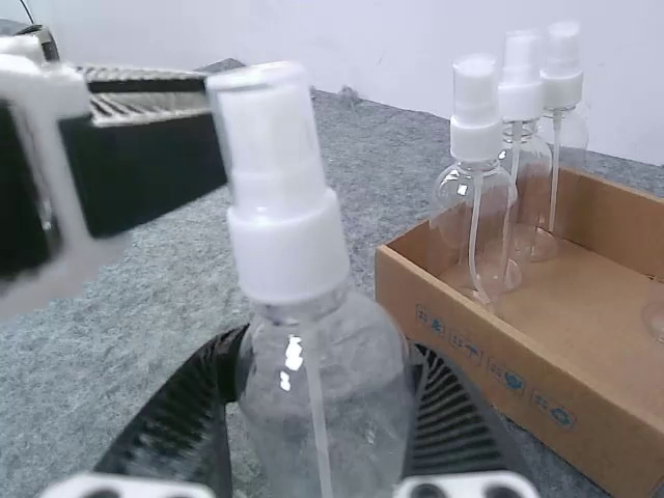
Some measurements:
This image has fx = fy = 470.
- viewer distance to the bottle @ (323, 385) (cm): 10.2
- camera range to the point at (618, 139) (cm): 42.6
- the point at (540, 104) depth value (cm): 24.4
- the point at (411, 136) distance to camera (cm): 50.1
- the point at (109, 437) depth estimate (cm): 23.7
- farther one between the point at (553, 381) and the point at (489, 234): point at (489, 234)
